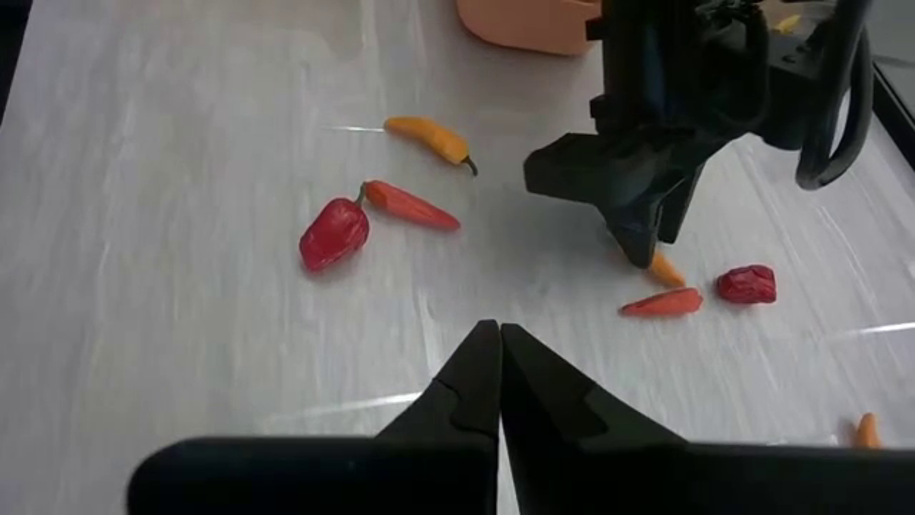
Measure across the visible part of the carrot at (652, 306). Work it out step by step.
Actual size: about 5.2 cm
Edges: (622, 313), (701, 297)
Size in pixels = sqrt((701 - 622)^2 + (313 - 297)^2) = 81 px
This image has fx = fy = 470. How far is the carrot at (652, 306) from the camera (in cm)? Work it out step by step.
Depth = focal length * actual size / size in pixels = 470 * 5.2 / 81 = 30.2 cm
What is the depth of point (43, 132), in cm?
23.0
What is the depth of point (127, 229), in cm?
22.1
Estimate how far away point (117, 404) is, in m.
0.190
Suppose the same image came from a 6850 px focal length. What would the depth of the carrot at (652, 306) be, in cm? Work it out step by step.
Depth = focal length * actual size / size in pixels = 6850 * 5.2 / 81 = 439.8 cm
